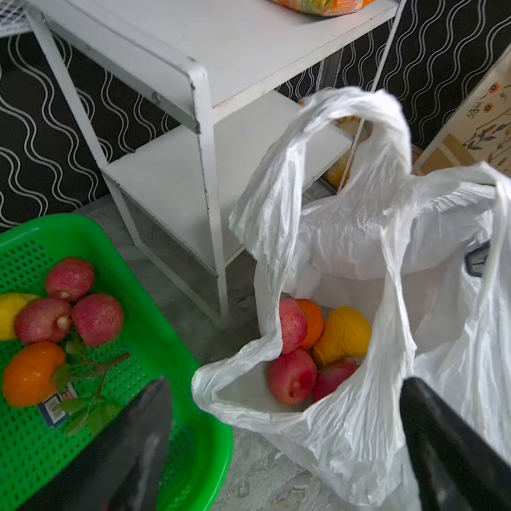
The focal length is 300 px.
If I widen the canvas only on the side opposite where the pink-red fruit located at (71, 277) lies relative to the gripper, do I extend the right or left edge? right
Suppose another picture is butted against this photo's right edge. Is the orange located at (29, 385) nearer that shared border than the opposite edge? no
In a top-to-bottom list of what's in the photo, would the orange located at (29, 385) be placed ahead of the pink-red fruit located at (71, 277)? no
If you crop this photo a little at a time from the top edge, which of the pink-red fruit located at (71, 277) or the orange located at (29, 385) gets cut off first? the pink-red fruit
